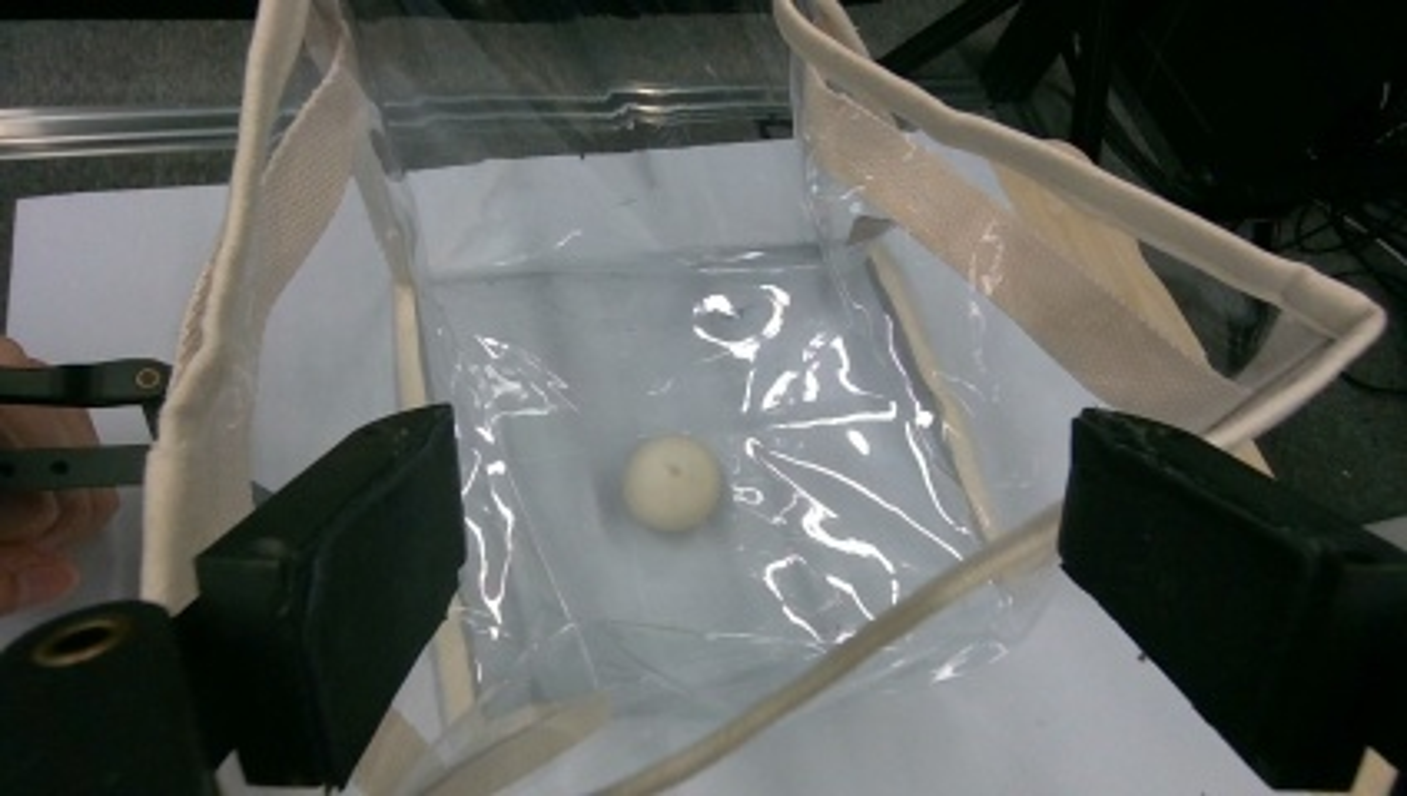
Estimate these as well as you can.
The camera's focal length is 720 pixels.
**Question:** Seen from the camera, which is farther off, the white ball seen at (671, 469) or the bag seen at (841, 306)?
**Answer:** the bag

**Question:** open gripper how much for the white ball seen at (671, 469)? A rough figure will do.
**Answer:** 0.04 m

